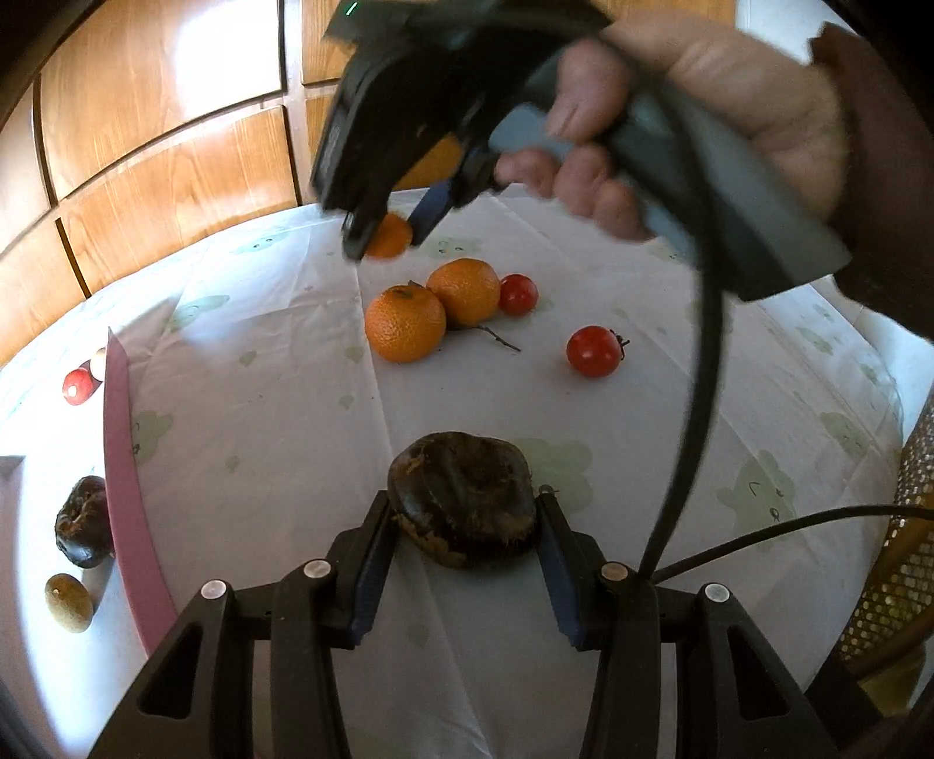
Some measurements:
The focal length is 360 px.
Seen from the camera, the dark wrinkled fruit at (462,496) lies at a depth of 9.8 centimetres.
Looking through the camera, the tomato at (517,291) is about 19.6 centimetres away.
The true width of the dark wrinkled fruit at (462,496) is 4.2 centimetres.
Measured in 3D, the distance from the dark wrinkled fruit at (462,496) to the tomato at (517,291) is 13.7 centimetres.
